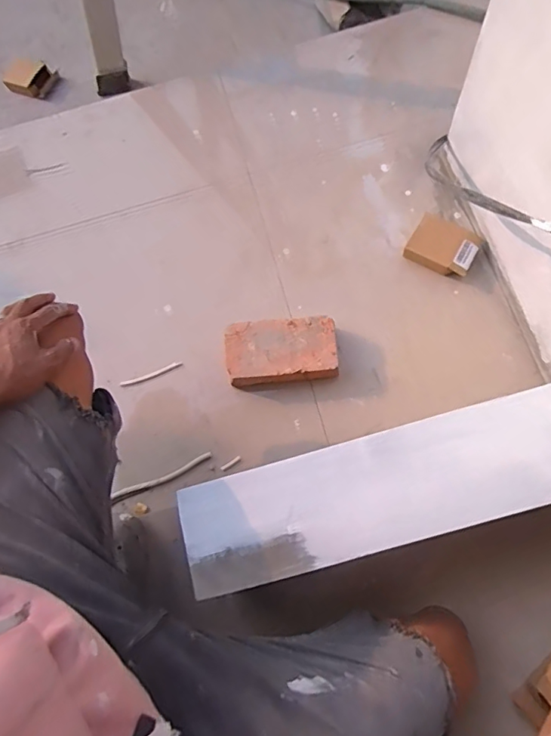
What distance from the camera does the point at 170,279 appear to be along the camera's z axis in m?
0.946

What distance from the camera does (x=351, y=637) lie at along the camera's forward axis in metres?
0.598

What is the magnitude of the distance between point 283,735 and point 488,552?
17.35 inches

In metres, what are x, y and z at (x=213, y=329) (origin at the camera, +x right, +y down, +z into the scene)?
(-0.115, -0.073, 0.918)

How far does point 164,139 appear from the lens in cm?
104.6

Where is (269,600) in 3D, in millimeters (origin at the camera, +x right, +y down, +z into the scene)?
(-9, 340, 738)

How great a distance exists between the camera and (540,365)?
2.689ft

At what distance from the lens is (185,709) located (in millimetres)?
472

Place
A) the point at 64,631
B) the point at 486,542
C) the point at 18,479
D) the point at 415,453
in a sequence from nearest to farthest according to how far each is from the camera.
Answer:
the point at 64,631
the point at 18,479
the point at 415,453
the point at 486,542

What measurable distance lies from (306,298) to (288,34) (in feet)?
2.982

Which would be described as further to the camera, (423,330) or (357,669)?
(423,330)

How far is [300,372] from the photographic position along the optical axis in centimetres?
81.9

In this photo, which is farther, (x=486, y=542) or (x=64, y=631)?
(x=486, y=542)

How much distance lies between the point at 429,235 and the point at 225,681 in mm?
747

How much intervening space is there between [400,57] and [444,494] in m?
0.957

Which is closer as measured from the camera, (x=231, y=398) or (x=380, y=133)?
(x=231, y=398)

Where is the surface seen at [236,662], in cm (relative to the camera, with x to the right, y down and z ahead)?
(-4.1, 30.7, 52.9)

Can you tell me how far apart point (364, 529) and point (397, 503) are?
0.048 metres

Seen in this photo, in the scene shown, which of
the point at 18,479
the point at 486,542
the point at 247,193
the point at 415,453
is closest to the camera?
the point at 18,479

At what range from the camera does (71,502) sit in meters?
0.561

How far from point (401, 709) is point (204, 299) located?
68.9 centimetres

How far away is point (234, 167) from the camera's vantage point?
101.7 cm

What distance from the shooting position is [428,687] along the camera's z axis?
0.564 metres
